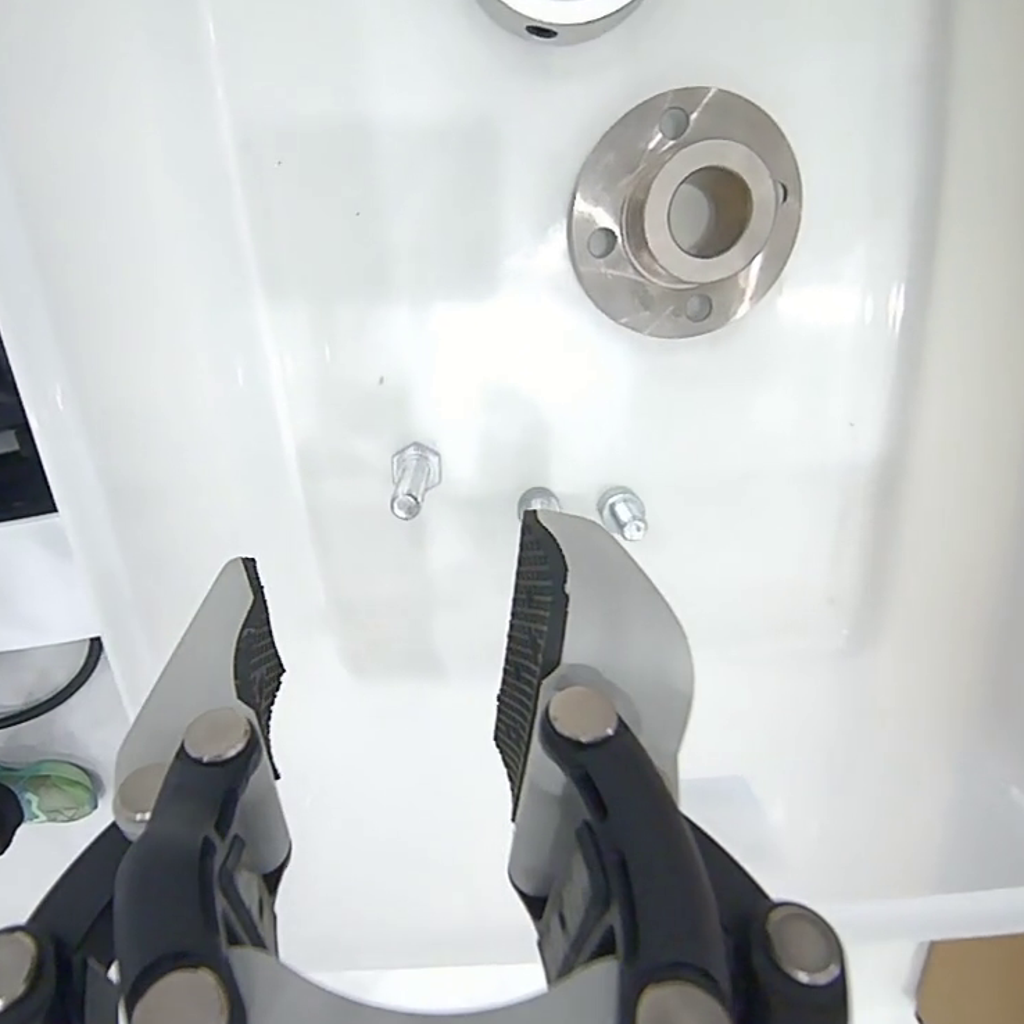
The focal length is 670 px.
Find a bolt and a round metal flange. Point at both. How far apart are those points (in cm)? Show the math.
Bolt: pixel (415, 466), depth ≈ 19.6 cm
Round metal flange: pixel (712, 151), depth ≈ 14.0 cm
Gap across the image ≈ 9.0 cm
Depth gap = 19.6 - 14.0 = 5.6 cm
Total distance = √(gap across the image² + depth gap²) = √(9.0² + 5.6²) = 10.6 cm
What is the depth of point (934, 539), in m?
0.19
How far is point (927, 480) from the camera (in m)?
0.18
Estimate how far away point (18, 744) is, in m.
1.08
